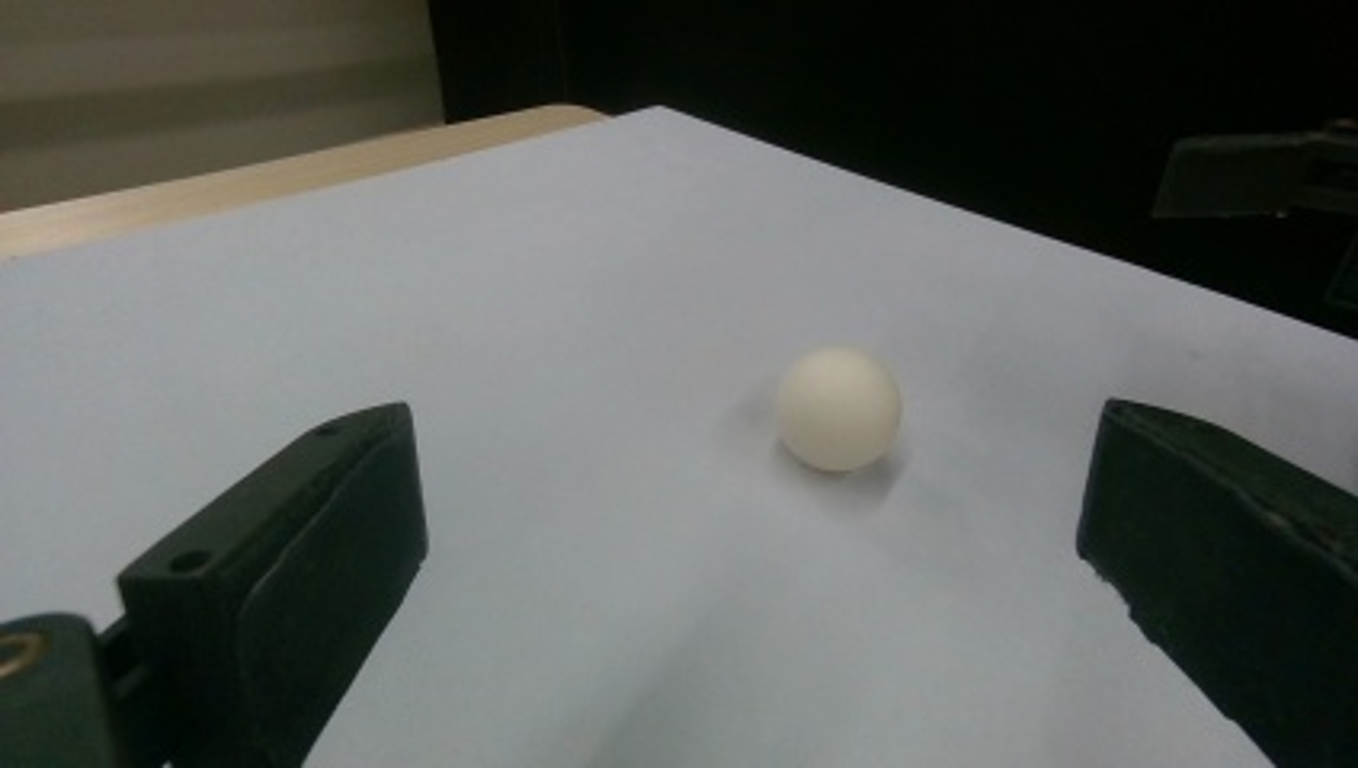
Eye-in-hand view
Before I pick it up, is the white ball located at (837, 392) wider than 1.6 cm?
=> yep
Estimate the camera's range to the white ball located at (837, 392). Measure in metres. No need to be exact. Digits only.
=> 0.21
